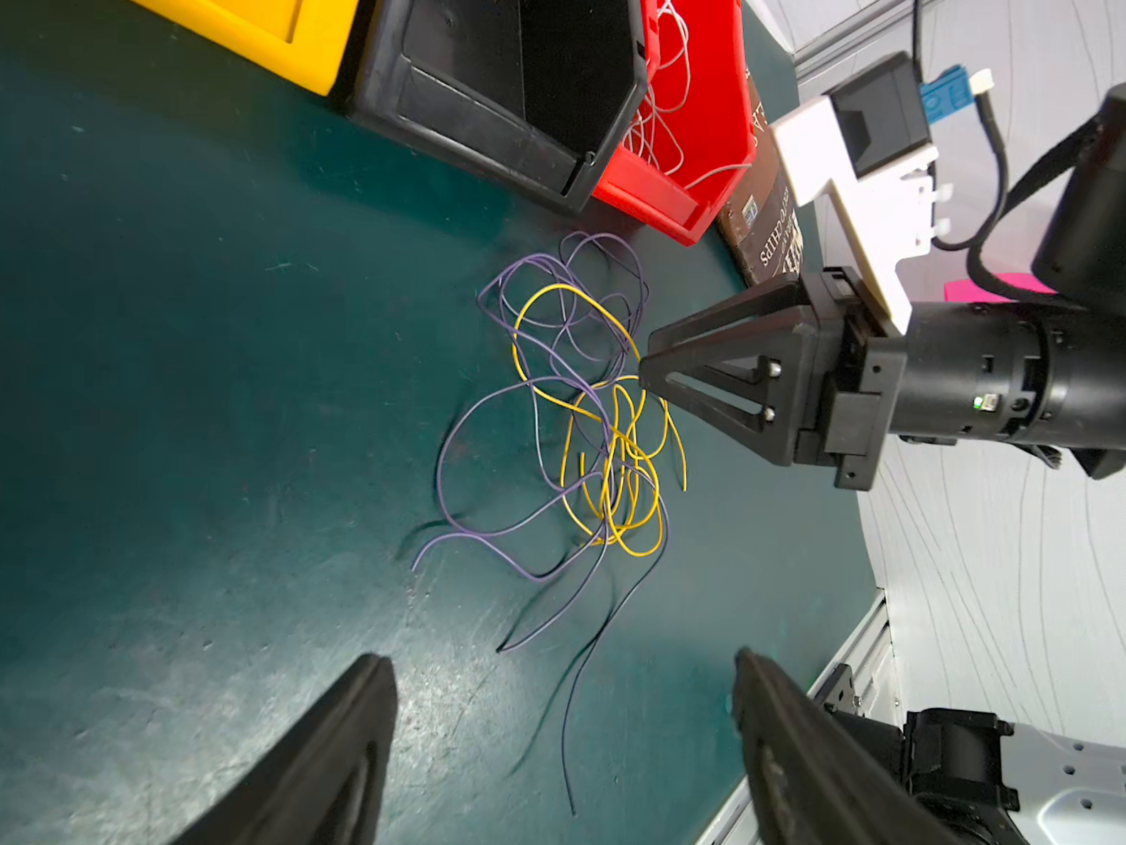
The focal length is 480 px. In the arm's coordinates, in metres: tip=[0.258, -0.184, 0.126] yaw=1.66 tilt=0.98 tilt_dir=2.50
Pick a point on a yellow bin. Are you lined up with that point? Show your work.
Yellow bin: pixel (290, 37)
Spot straight below the gripper: (339, 606)
Error right in the image ~ -0.044 m
Error up in the image ~ 0.173 m
Image right, in the arm's axes = (cos(yaw), sin(yaw)) = (cos(1.66), sin(1.66)) = (-0.089, 0.996)
Image up, in the arm's axes = (-sin(yaw), cos(yaw)) = (-0.996, -0.089)
Move = error right * image right + error up * image up = -0.044 * (-0.089, 0.996) + 0.173 * (-0.996, -0.089) = (-0.168, -0.059) m
New position = tip + move = (0.258, -0.184) + (-0.168, -0.059) = (0.090, -0.243) m
Distance to move = sqrt((-0.168)**2 + (-0.059)**2) = 0.178 m
Lined up (within 0.02 m)? 0.178 >= 0.02, so no
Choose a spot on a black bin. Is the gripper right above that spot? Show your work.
Black bin: pixel (508, 87)
Spot straight below the gripper: (339, 606)
Error right in the image ~ 0.068 m
Error up in the image ~ 0.250 m
Image right, in the arm's axes = (cos(yaw), sin(yaw)) = (cos(1.66), sin(1.66)) = (-0.089, 0.996)
Image up, in the arm's axes = (-sin(yaw), cos(yaw)) = (-0.996, -0.089)
Move = error right * image right + error up * image up = 0.068 * (-0.089, 0.996) + 0.250 * (-0.996, -0.089) = (-0.255, 0.045) m
New position = tip + move = (0.258, -0.184) + (-0.255, 0.045) = (0.003, -0.139) m
Distance to move = sqrt((-0.255)**2 + 0.045**2) = 0.259 m
Lined up (within 0.02 m)? 0.259 >= 0.02, so no
